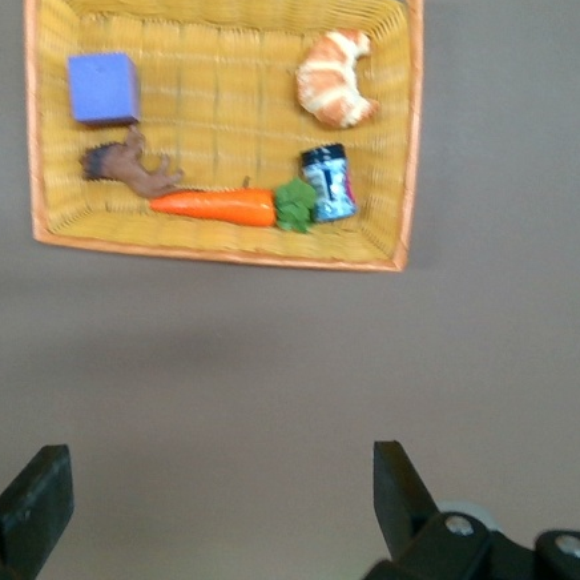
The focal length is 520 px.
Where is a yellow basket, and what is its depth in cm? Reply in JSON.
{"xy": [218, 37], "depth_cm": 56.9}
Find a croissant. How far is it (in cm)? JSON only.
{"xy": [327, 93], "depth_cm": 53.1}
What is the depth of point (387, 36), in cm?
53.5
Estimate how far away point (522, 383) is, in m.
0.613
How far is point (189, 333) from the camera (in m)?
0.598
